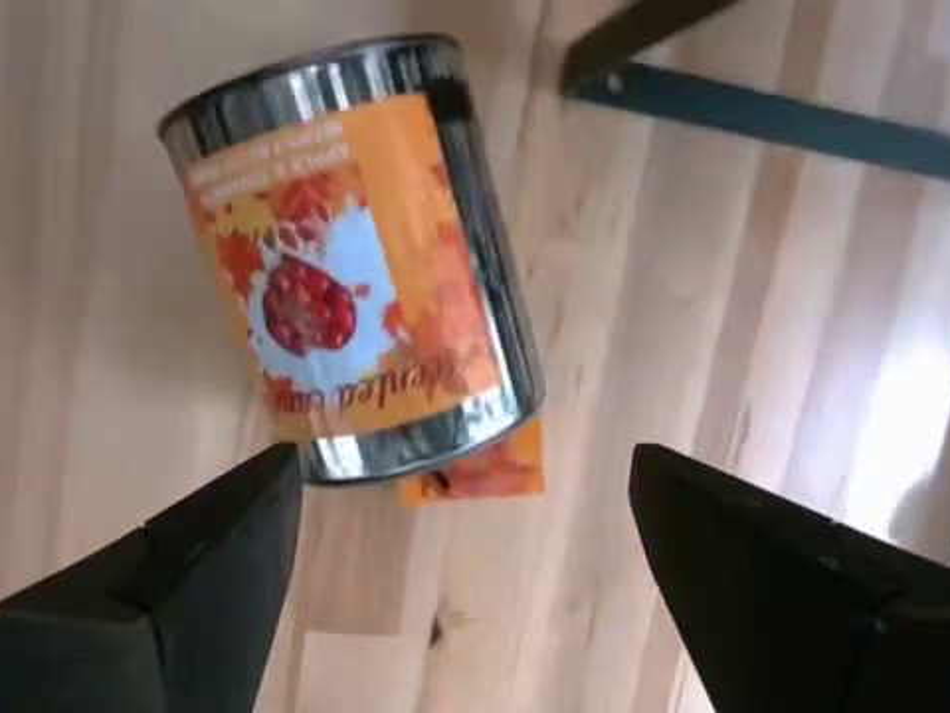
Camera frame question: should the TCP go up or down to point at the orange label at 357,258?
up
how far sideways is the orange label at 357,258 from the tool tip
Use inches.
left by 0.9 in
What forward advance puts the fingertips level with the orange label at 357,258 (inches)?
1.4 in
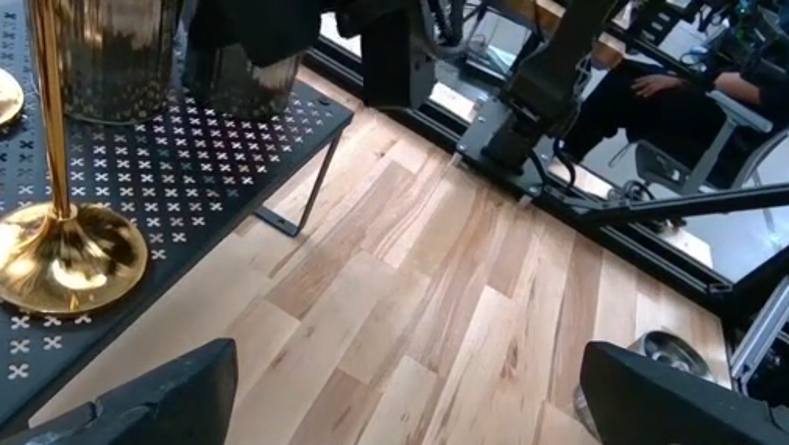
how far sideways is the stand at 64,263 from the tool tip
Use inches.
left by 5.4 in
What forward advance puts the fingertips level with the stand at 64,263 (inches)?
4.1 in
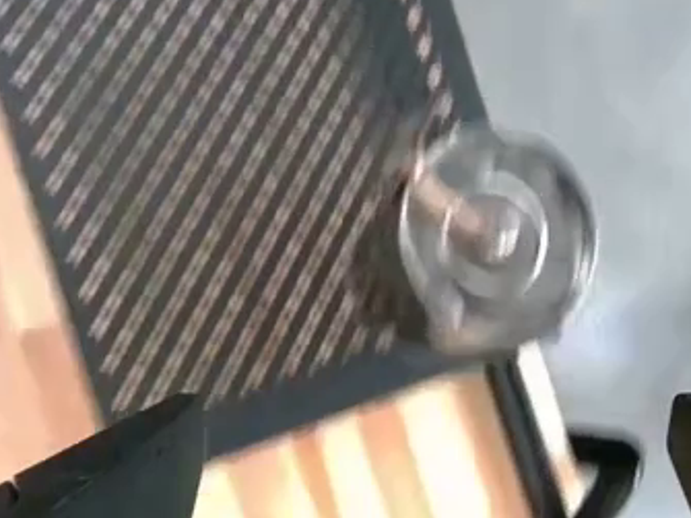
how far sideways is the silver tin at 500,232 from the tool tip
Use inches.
right by 1.1 in
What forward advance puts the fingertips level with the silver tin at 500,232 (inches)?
5.4 in
